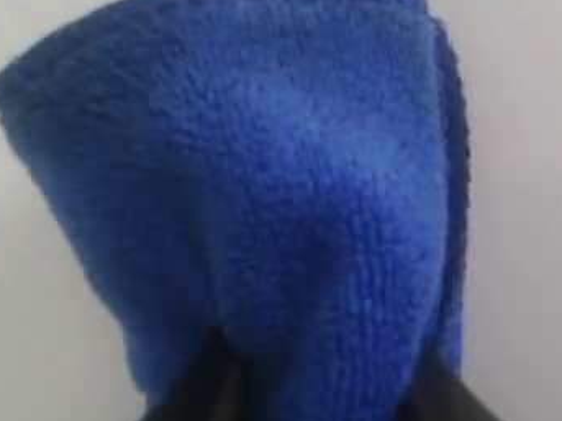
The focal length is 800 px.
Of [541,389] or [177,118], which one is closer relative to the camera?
[177,118]

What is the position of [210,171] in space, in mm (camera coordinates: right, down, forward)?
(-9, -5, 103)

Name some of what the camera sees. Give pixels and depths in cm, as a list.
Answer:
- blue cloth [272,199]: 10.0 cm

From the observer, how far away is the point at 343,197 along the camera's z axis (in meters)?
0.10

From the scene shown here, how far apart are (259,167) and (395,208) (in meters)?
0.02

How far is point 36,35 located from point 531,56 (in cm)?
10.6

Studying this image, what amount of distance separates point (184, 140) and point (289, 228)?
0.057 ft

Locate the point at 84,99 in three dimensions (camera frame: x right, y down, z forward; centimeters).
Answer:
(-2.5, -1.4, 10.6)

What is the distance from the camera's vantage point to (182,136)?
0.10 metres

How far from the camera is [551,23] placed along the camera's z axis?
14.4 centimetres

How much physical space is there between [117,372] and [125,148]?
80 millimetres

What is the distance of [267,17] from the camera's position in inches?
4.09

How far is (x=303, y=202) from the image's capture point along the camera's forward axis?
100 mm

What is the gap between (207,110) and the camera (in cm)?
10.1

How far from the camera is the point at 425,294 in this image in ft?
0.34

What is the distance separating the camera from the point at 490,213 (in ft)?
0.48

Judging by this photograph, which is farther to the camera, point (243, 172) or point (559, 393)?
point (559, 393)
